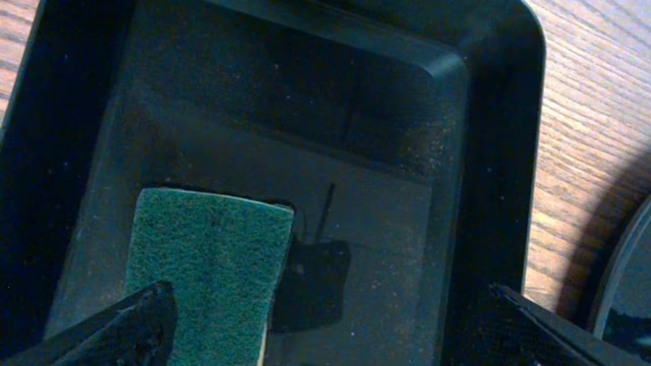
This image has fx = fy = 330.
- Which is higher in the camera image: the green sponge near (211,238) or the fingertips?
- The green sponge near (211,238)
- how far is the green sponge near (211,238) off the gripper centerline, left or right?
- Left: 4.2 centimetres
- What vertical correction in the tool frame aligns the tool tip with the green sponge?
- Up: 0.1 centimetres
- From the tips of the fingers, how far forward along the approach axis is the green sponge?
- 2.9 centimetres
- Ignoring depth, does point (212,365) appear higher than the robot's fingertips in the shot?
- No
